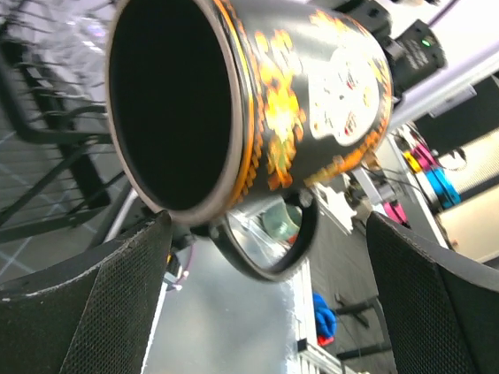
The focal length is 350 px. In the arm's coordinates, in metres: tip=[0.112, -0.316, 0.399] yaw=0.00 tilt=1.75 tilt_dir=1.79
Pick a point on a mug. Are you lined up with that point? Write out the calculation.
Mug: at (249, 96)
Spot straight below the gripper: (223, 247)
Error right in the picture ≈ -0.046 m, ignoring height (the point only appears right of the landing spot because of the viewpoint)
Error up in the picture ≈ -0.001 m
Picture right, in the arm's axes = (cos(yaw), sin(yaw)) = (cos(0.00), sin(0.00)) = (1.000, 0.000)
Picture up, in the arm's axes = (-sin(yaw), cos(yaw)) = (0.000, 1.000)
Move = error right * picture right + error up * picture up = -0.046 * (1.000, 0.000) + (-0.001) * (0.000, 1.000) = (-0.046, -0.001) m
Target = tip + move = (0.112, -0.316) + (-0.046, -0.001) = (0.066, -0.317) m
Length of the move = sqrt((-0.046)^2 + (-0.001)^2) = 0.046 m
Lined up (within 0.02 m)? 0.046 >= 0.02, so no
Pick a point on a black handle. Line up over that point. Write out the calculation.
Black handle: at (281, 270)
Spot straight below the gripper: (223, 247)
Error right in the picture ≈ 0.048 m
Error up in the picture ≈ 0.019 m, ignoring height (the point only appears below the landing spot because of the viewpoint)
Picture right, in the arm's axes = (cos(yaw), sin(yaw)) = (cos(0.00), sin(0.00)) = (1.000, 0.000)
Picture up, in the arm's axes = (-sin(yaw), cos(yaw)) = (0.000, 1.000)
Move = error right * picture right + error up * picture up = 0.048 * (1.000, 0.000) + 0.019 * (0.000, 1.000) = (0.048, 0.019) m
Target = tip + move = (0.112, -0.316) + (0.048, 0.019) = (0.160, -0.297) m
Length of the move = sqrt(0.048^2 + 0.019^2) = 0.052 m
Already lined up (within 0.02 m)? 0.052 >= 0.02, so no
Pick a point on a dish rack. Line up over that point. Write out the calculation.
Dish rack: at (51, 6)
Spot straight below the gripper: (223, 247)
Error right in the picture ≈ -0.181 m
Error up in the picture ≈ 0.291 m
Picture right, in the arm's axes = (cos(yaw), sin(yaw)) = (cos(0.00), sin(0.00)) = (1.000, 0.000)
Picture up, in the arm's axes = (-sin(yaw), cos(yaw)) = (0.000, 1.000)
Move = error right * picture right + error up * picture up = -0.181 * (1.000, 0.000) + 0.291 * (0.000, 1.000) = (-0.181, 0.291) m
Target = tip + move = (0.112, -0.316) + (-0.181, 0.291) = (-0.069, -0.025) m
Length of the move = sqrt((-0.181)^2 + 0.291^2) = 0.343 m
Already lined up (within 0.02 m)? 0.343 >= 0.02, so no
